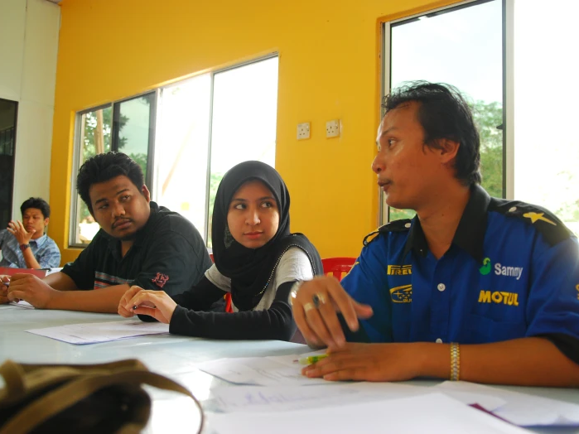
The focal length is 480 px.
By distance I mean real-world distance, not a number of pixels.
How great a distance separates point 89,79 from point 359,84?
12.3ft

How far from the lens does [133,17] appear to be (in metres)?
4.93

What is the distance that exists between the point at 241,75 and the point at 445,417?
150 inches

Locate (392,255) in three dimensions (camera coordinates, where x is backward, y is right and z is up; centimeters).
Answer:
(-126, 27, -10)

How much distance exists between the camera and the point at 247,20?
12.5 ft

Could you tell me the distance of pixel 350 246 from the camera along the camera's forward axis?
3.08 metres

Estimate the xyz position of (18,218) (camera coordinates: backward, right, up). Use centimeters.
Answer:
(-558, -319, -1)

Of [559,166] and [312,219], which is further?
[312,219]

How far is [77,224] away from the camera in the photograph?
5.73 meters

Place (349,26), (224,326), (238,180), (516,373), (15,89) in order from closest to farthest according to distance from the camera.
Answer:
(516,373), (224,326), (238,180), (349,26), (15,89)

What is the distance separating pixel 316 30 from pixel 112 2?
3058mm

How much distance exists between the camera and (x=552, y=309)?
0.91m

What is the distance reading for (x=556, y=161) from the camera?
2.53m

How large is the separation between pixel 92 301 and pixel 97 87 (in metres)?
4.40

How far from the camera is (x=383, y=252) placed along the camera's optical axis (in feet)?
4.24

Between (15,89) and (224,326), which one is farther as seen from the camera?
(15,89)

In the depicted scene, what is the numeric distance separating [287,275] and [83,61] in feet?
17.3

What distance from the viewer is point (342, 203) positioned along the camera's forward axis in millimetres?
3146

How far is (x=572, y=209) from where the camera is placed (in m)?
2.47

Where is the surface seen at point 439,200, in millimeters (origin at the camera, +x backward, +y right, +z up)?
(-1228, 382, 43)

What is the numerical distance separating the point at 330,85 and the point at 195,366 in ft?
8.72

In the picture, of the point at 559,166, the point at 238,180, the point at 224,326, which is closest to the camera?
the point at 224,326

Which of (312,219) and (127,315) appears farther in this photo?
(312,219)
